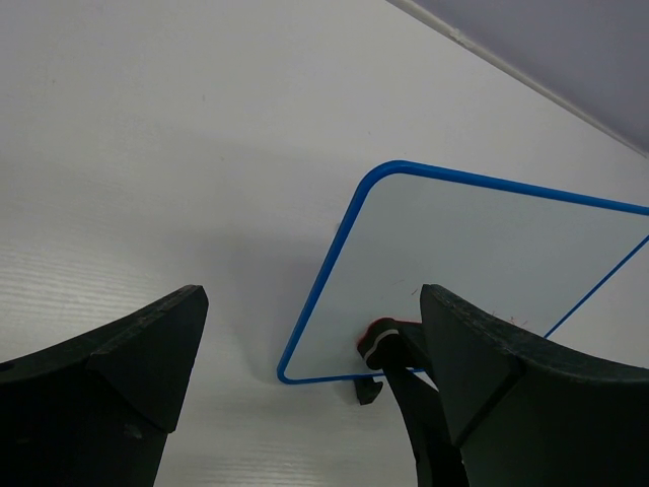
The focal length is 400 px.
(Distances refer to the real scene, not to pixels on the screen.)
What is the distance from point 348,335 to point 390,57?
1.189ft

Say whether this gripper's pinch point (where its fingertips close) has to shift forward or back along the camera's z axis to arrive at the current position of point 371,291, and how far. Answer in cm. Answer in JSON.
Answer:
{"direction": "forward", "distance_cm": 12.2}

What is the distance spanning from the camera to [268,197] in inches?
14.53

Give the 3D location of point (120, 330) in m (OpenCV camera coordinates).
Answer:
(-0.051, 0.020, 0.098)

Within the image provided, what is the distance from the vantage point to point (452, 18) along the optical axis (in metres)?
0.56

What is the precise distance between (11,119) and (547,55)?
2.222 feet

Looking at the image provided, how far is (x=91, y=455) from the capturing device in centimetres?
8.0

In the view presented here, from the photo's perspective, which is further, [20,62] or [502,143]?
[502,143]

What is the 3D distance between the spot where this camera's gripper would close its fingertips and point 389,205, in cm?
9.5

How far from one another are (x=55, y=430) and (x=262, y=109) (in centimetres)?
36.1

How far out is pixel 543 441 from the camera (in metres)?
0.07

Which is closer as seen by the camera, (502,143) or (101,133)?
(101,133)

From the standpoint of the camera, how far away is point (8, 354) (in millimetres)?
256

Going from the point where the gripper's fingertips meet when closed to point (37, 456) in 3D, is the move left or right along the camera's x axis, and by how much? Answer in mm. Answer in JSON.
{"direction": "left", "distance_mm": 43}

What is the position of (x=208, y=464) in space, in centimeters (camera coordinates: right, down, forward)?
(-8.9, 16.1, 29.5)

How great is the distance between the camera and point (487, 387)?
91mm

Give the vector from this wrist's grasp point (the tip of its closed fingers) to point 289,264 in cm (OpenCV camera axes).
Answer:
(-2.9, -0.2, 21.5)

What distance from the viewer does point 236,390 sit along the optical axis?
0.32 m

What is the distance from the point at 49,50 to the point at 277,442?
361 mm

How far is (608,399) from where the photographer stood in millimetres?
52

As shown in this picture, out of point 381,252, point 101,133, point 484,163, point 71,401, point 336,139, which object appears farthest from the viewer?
point 484,163

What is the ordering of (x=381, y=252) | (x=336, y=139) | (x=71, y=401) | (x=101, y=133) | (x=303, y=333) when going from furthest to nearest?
(x=336, y=139), (x=101, y=133), (x=303, y=333), (x=381, y=252), (x=71, y=401)

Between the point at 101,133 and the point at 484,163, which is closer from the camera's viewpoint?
the point at 101,133

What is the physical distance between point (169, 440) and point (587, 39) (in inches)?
28.15

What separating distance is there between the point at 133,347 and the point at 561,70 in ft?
2.42

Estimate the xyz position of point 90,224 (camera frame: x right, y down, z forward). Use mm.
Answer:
(-178, -18, 295)

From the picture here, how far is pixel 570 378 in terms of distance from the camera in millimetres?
60
